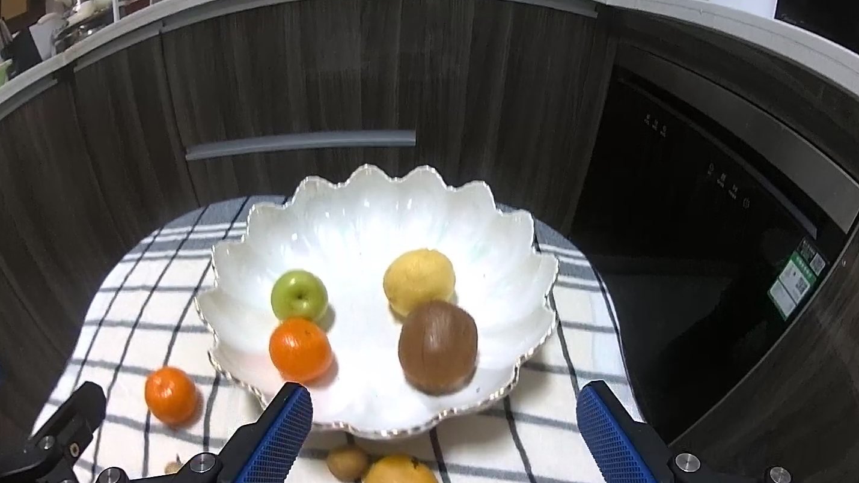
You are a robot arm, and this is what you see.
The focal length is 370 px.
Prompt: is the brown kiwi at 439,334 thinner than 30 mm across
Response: no

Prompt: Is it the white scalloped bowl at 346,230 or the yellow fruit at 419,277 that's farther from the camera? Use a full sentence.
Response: Between the white scalloped bowl at 346,230 and the yellow fruit at 419,277, the object deeper in the scene is the white scalloped bowl.

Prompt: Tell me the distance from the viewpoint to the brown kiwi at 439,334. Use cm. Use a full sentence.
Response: The brown kiwi at 439,334 lies at roughly 24.8 cm from the camera.

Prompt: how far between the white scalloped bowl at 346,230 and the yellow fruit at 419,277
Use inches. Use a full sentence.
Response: The 3D distance between the white scalloped bowl at 346,230 and the yellow fruit at 419,277 comes to 5.1 in.

